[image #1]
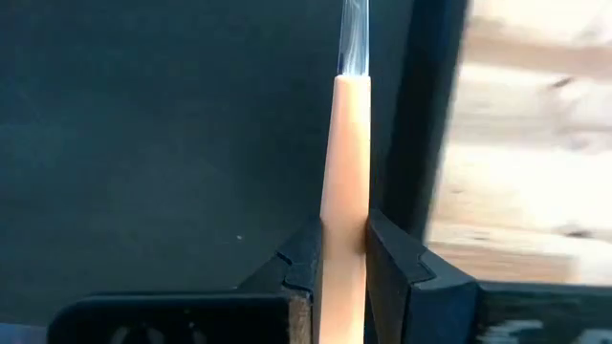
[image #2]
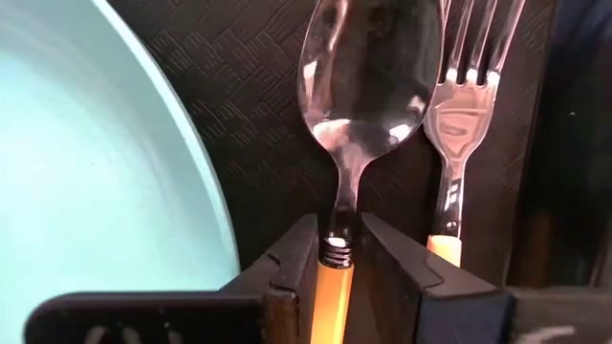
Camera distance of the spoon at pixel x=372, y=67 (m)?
0.094
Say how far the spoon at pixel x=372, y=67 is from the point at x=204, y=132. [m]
0.064
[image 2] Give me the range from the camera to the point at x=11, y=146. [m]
0.122
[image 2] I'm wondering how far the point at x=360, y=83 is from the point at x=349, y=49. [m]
0.010
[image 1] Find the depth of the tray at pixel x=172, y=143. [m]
0.172
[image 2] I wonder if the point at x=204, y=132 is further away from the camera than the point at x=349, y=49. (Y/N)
Y
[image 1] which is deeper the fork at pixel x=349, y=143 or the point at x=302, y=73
point at x=302, y=73
